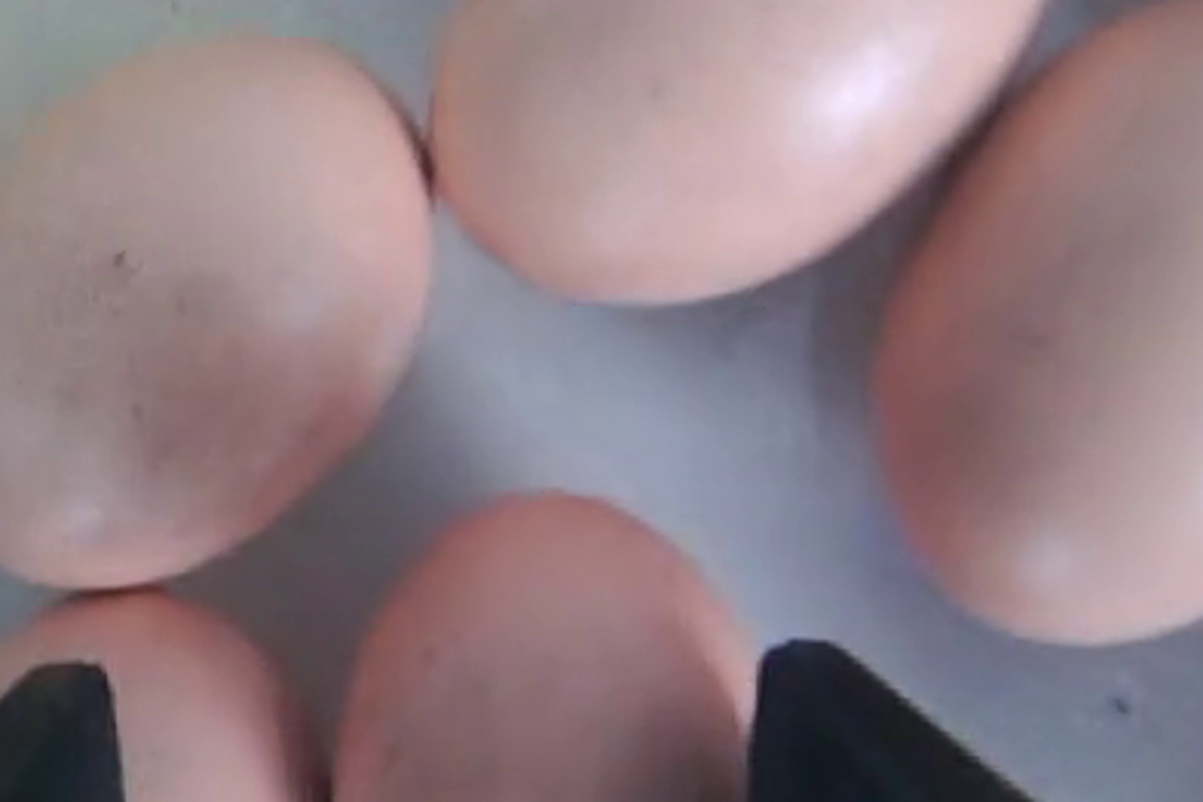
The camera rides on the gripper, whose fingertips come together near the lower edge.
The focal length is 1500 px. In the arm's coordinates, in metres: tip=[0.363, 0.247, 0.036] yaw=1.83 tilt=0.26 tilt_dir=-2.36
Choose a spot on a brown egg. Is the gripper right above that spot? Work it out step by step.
Brown egg: at (733, 22)
Where the gripper would land: (434, 750)
Offset right in the image: about 0.022 m
Offset up in the image: about 0.059 m
Image right, in the arm's axes = (cos(yaw), sin(yaw)) = (cos(1.83), sin(1.83)) = (-0.256, 0.967)
Image up, in the arm's axes = (-sin(yaw), cos(yaw)) = (-0.967, -0.256)
Move = offset right * image right + offset up * image up = 0.022 * (-0.256, 0.967) + 0.059 * (-0.967, -0.256) = (-0.063, 0.006) m
Goal = tip + move = (0.363, 0.247) + (-0.063, 0.006) = (0.300, 0.253) m
Length of the move = sqrt((-0.063)^2 + 0.006^2) = 0.063 m
Lined up (within 0.02 m)? 0.063 >= 0.02, so no
